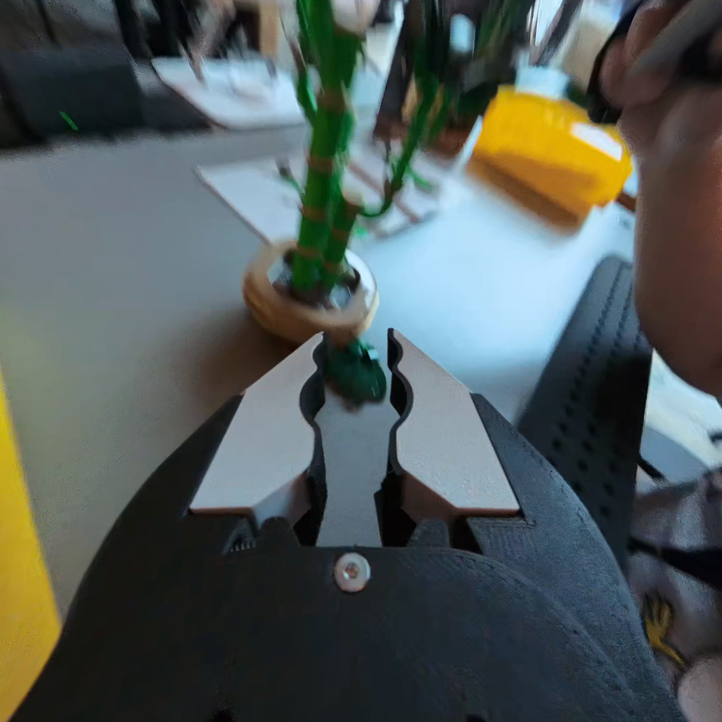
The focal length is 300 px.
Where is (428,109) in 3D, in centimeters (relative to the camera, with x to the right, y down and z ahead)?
(2.9, -10.9, 13.1)

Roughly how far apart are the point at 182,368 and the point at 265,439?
6.60 inches

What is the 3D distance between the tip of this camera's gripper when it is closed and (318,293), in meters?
0.077

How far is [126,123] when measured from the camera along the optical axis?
0.349 meters

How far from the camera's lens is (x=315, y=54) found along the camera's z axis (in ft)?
0.394

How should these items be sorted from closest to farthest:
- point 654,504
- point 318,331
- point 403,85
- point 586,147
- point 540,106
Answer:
1. point 318,331
2. point 654,504
3. point 403,85
4. point 586,147
5. point 540,106

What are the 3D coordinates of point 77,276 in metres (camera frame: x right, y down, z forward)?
(-0.214, -0.064, 0.228)

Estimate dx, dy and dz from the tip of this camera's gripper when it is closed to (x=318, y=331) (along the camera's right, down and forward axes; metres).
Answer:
(-0.028, -0.006, 0.051)

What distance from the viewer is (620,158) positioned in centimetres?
51.2

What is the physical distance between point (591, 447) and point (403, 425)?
25.4 cm

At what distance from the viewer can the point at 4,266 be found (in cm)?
21.6

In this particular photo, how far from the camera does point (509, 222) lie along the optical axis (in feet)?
1.629

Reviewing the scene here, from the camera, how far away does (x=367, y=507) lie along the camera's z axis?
0.647 feet

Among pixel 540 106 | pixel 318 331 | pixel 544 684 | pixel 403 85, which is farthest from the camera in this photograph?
pixel 540 106

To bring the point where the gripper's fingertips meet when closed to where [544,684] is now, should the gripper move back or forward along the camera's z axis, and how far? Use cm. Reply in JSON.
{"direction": "back", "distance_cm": 11.3}

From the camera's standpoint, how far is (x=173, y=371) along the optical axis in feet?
0.688

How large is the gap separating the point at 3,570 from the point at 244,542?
163mm

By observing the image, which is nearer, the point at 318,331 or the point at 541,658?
the point at 541,658

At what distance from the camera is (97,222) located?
10.28 inches

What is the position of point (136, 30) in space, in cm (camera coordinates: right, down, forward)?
(-101.4, -149.3, 136.7)

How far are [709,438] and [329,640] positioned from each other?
222.2cm

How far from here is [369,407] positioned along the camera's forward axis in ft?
0.780

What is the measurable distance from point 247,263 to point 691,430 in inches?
83.04

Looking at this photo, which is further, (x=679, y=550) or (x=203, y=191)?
(x=203, y=191)

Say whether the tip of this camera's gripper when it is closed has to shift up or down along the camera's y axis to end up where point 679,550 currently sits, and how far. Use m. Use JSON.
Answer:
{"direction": "down", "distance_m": 0.144}

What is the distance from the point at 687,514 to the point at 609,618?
0.277 m

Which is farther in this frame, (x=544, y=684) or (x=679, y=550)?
(x=679, y=550)
